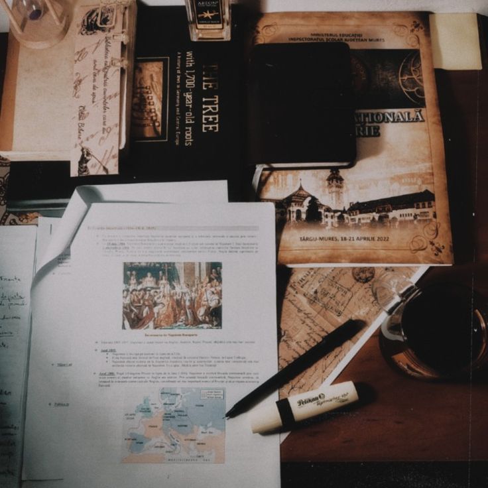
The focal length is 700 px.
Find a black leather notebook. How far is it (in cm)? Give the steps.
Pixel: (300, 105)
Endpoints: (296, 42), (304, 166)
Apparent span = √((304 - 296)² + (166 - 42)²) = 124 px
Physical span ≈ 12.2 cm
Distance = focal length × physical span / apparent span = 700 × 12.2 / 124 = 68.9 cm
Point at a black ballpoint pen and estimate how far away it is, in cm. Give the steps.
Pixel: (300, 364)
Endpoints: (225, 416), (361, 320)
Apparent span = √((361 - 225)² + (416 - 320)²) = 166 px
Physical span ≈ 15.9 cm
Distance = focal length × physical span / apparent span = 700 × 15.9 / 166 = 67.0 cm
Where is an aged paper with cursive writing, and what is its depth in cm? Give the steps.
Pixel: (326, 314)
Endpoints: (280, 395), (371, 266)
Apparent span = √((371 - 280)² + (395 - 266)²) = 158 px
Physical span ≈ 15.6 cm
Distance = focal length × physical span / apparent span = 700 × 15.6 / 158 = 69.1 cm
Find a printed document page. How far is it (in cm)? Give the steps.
Pixel: (60, 313)
Endpoints: (23, 475), (121, 186)
Apparent span = √((121 - 23)² + (475 - 186)²) = 305 px
Physical span ≈ 29.9 cm
Distance = focal length × physical span / apparent span = 700 × 29.9 / 305 = 68.6 cm
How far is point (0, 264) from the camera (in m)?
0.701
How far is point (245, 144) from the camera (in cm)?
70.4
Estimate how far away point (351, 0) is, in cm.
72.5
